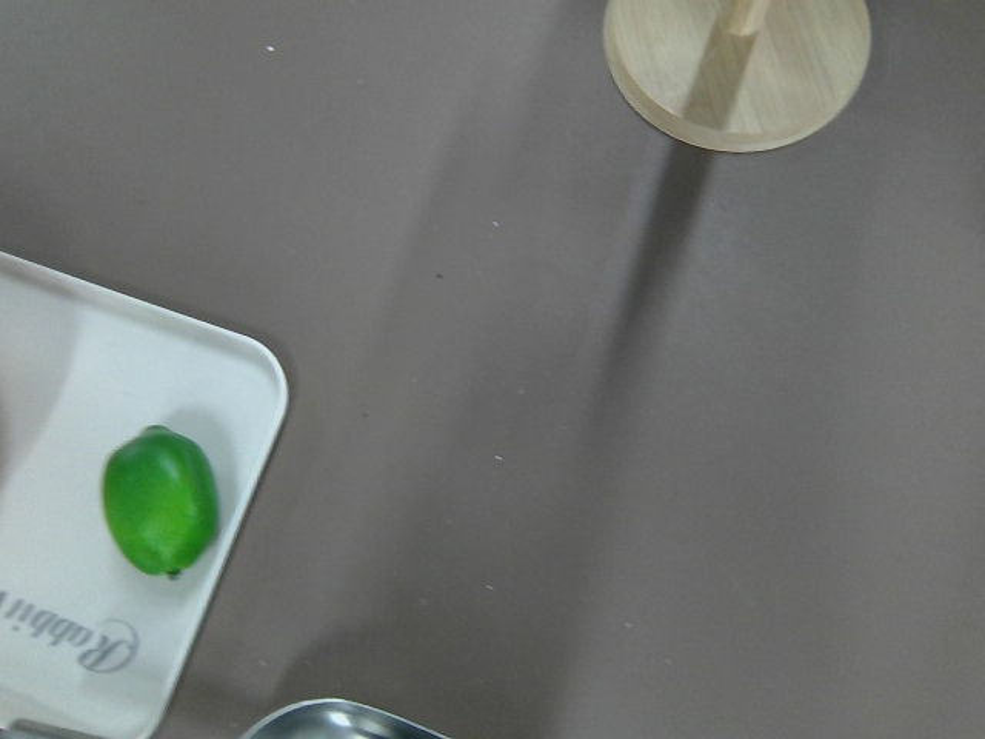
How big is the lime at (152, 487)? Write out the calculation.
Actual size ≈ 6.3 cm
Endpoints: (124, 445), (197, 555)
Apparent size = √((197 - 124)² + (555 - 445)²) = 132 px
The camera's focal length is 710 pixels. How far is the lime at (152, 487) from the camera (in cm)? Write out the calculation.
Depth = focal length · actual size / apparent size = 710 · 6.3 / 132 = 33.9 cm
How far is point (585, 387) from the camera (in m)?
0.38
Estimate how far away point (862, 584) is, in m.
0.34
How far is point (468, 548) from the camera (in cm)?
36.0
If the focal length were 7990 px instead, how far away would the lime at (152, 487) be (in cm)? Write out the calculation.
Depth = focal length · actual size / apparent size = 7990 · 6.3 / 132 = 381.3 cm
